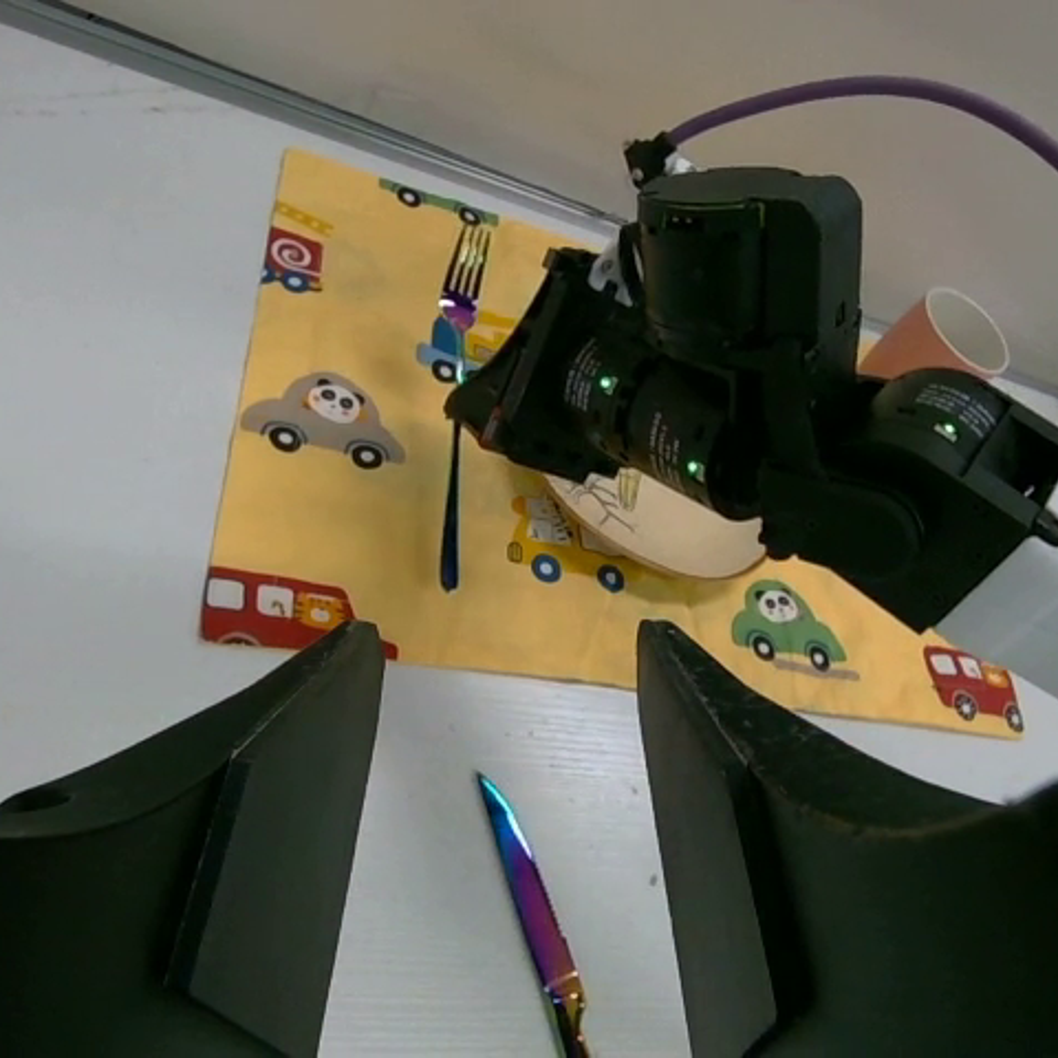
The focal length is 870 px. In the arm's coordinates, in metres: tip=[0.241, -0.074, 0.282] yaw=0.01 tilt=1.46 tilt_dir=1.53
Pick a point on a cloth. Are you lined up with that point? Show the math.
Cloth: pixel (327, 534)
Going straight down, the gripper lands at: (268, 897)
Gap right in the image ≈ 0.002 m
Gap up in the image ≈ 0.182 m
Image right, in the arm's axes = (cos(yaw), sin(yaw)) = (cos(0.01), sin(0.01)) = (1.000, 0.010)
Image up, in the arm's axes = (-sin(yaw), cos(yaw)) = (-0.010, 1.000)
Move = gap right * image right + gap up * image up = 0.002 * (1.000, 0.010) + 0.182 * (-0.010, 1.000) = (0.000, 0.182) m
Target = tip + move = (0.241, -0.074) + (0.000, 0.182) = (0.241, 0.108) m
Length of the move = sqrt(0.000^2 + 0.182^2) = 0.182 m
Lined up (within 0.02 m)? 0.182 >= 0.02, so no
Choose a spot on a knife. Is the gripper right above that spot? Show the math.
Knife: pixel (543, 935)
Going straight down, the gripper lands at: (268, 897)
Gap right in the image ≈ 0.127 m
Gap up in the image ≈ -0.009 m
Image right, in the arm's axes = (cos(yaw), sin(yaw)) = (cos(0.01), sin(0.01)) = (1.000, 0.010)
Image up, in the arm's axes = (-sin(yaw), cos(yaw)) = (-0.010, 1.000)
Move = gap right * image right + gap up * image up = 0.127 * (1.000, 0.010) + (-0.009) * (-0.010, 1.000) = (0.127, -0.008) m
Target = tip + move = (0.241, -0.074) + (0.127, -0.008) = (0.368, -0.082) m
Length of the move = sqrt(0.127^2 + (-0.008)^2) = 0.127 m
Lined up (within 0.02 m)? 0.127 >= 0.02, so no
